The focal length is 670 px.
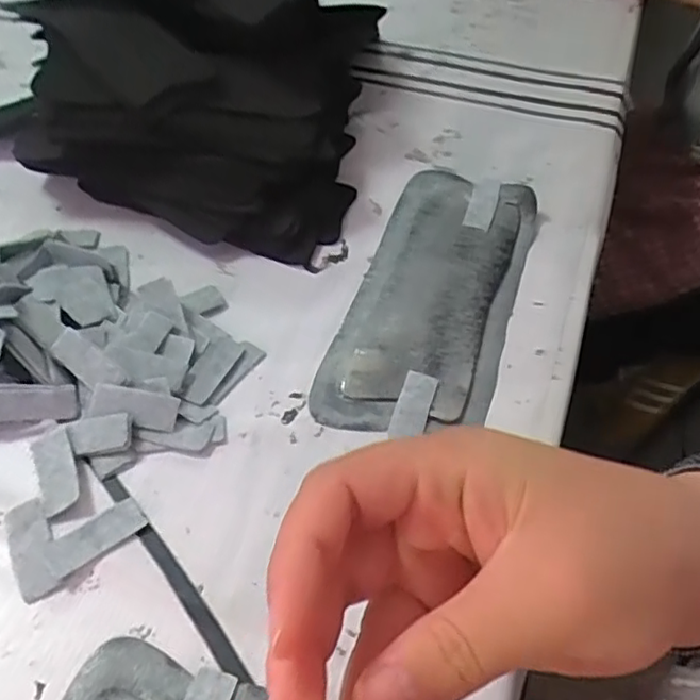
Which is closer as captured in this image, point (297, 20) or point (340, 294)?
point (340, 294)

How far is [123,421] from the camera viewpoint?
0.36 metres

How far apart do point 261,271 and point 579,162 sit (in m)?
0.29

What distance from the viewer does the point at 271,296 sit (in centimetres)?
44.3

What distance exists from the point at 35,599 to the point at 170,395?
116 millimetres

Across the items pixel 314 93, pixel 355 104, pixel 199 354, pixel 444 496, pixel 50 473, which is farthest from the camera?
pixel 355 104

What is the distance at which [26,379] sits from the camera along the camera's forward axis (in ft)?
1.21

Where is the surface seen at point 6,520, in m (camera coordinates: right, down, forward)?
(-0.168, 0.084, 0.329)

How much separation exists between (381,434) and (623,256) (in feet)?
1.91

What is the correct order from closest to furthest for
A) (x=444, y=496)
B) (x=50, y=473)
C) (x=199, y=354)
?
(x=444, y=496) < (x=50, y=473) < (x=199, y=354)

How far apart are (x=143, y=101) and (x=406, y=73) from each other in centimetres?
28.4

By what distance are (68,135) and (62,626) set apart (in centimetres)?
32.7

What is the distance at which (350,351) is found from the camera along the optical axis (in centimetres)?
40.4

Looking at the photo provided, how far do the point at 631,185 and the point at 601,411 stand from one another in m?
0.47

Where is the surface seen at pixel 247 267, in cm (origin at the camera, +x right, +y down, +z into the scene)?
(-7.0, -5.6, 45.6)

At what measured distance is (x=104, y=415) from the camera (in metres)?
0.36

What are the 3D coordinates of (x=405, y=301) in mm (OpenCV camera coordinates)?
(36, -31, 428)

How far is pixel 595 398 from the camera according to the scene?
3.764 ft

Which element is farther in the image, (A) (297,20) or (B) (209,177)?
(A) (297,20)

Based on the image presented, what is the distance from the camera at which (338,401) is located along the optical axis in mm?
382

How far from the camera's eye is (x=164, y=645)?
29.5 centimetres

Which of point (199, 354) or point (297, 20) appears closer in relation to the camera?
point (199, 354)

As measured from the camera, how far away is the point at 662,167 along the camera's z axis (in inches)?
32.04
